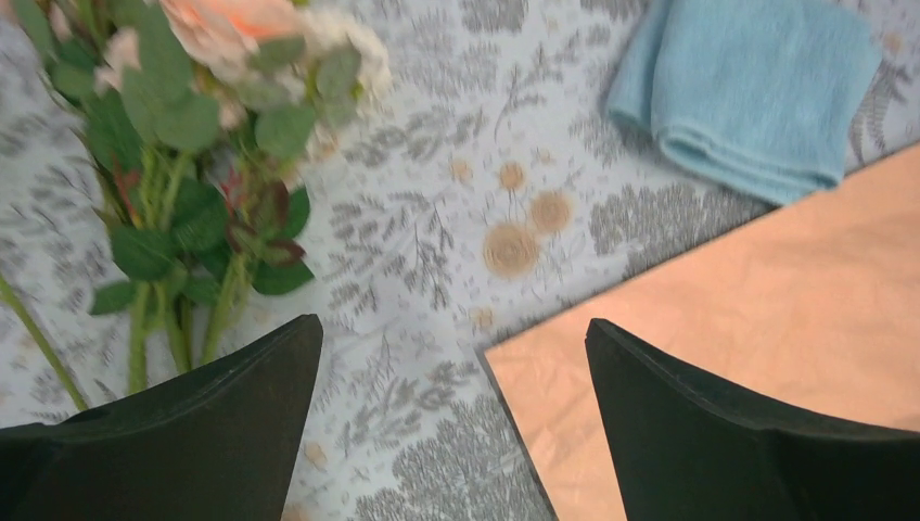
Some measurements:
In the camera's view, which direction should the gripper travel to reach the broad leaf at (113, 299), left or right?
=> left
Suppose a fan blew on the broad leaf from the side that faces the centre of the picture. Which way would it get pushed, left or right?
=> left
